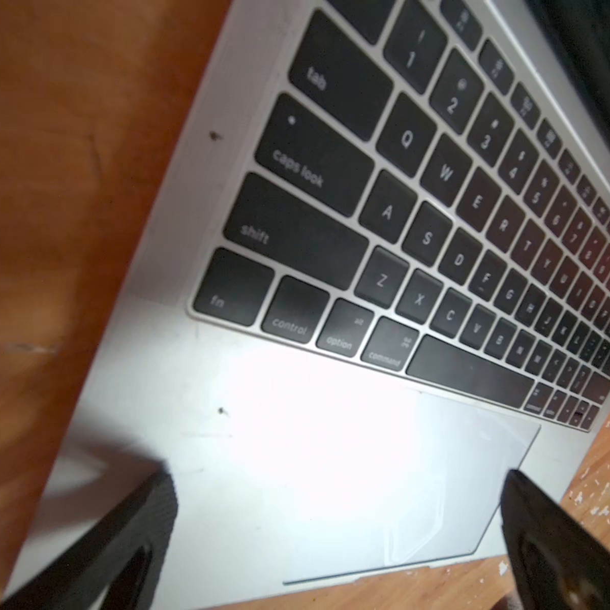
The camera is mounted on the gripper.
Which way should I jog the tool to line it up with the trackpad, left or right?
right
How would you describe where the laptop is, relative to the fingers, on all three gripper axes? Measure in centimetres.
4.0 cm to the right, 6.7 cm up, 5.3 cm forward
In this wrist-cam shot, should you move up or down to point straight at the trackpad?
down
